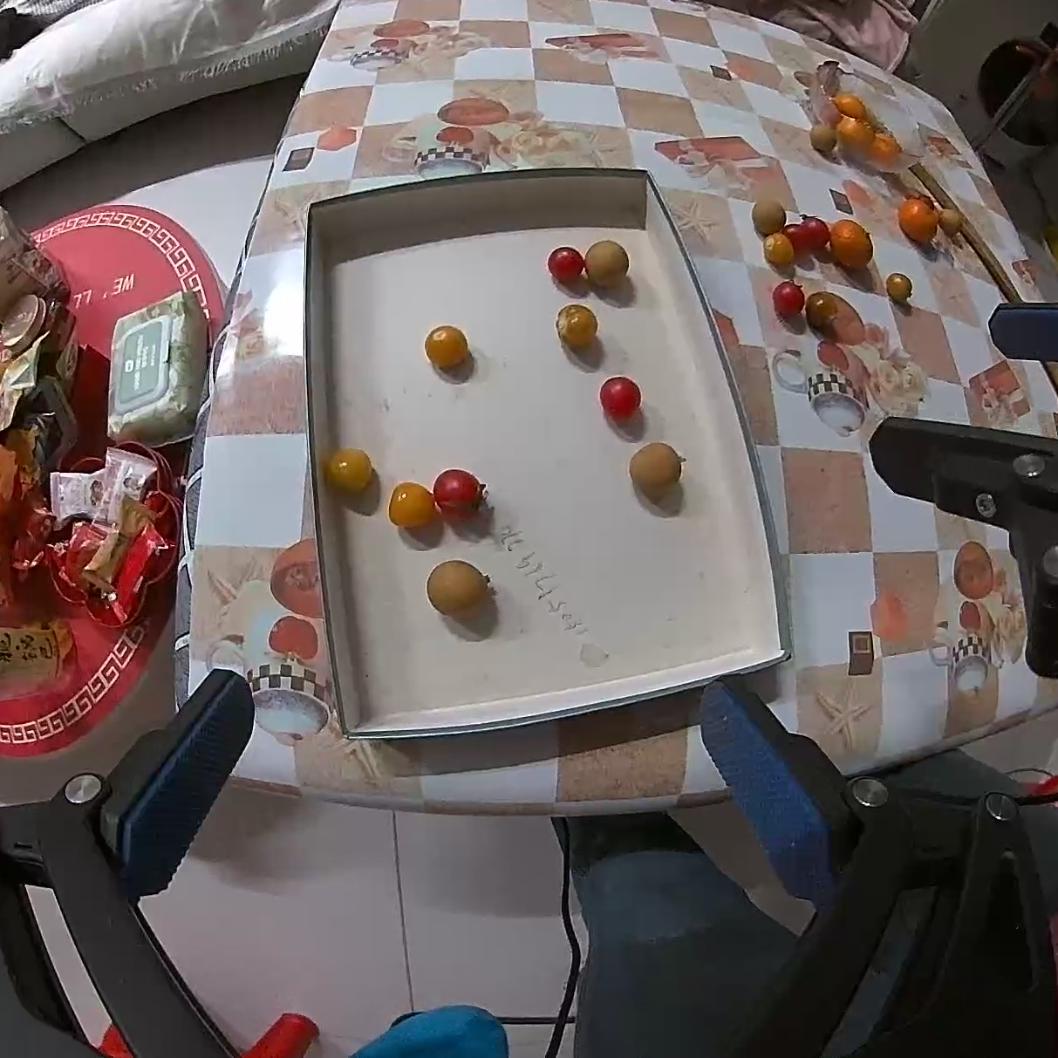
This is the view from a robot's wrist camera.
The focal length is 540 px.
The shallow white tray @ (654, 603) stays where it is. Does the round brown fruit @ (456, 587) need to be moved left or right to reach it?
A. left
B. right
B

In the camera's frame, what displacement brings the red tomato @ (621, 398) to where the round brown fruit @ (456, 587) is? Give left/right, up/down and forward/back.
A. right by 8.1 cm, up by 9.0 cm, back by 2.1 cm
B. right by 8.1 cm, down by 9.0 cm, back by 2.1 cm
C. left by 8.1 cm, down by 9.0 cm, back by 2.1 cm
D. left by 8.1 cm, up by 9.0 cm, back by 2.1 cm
C

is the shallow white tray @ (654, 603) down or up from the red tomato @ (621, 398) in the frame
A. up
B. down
B

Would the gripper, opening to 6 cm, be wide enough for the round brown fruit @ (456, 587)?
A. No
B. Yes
B

